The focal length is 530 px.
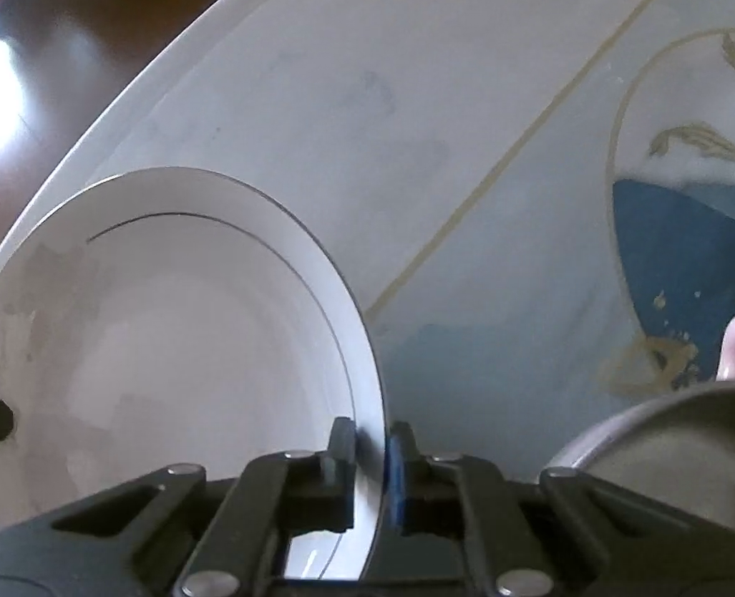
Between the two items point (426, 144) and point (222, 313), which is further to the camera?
point (426, 144)

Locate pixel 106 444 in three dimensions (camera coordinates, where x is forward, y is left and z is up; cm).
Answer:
(17.5, 9.7, -5.4)

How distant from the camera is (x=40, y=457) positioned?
0.565 ft

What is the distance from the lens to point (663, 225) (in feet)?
0.657

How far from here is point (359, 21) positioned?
0.815ft

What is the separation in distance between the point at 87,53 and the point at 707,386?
1.684 metres

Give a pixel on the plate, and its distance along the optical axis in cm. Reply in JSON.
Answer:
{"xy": [153, 336], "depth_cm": 17.9}

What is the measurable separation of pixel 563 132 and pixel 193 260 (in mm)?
164

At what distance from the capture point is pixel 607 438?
11.8 cm

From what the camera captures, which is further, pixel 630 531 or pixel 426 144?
pixel 426 144

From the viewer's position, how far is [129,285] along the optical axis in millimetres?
179

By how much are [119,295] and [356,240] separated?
0.097 m

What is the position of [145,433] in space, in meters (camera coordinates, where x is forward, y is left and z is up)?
(0.176, 0.080, -0.048)

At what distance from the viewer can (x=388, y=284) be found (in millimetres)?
212

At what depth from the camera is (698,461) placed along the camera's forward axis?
0.142m

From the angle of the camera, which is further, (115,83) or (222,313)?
(115,83)

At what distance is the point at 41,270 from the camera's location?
17.6 centimetres
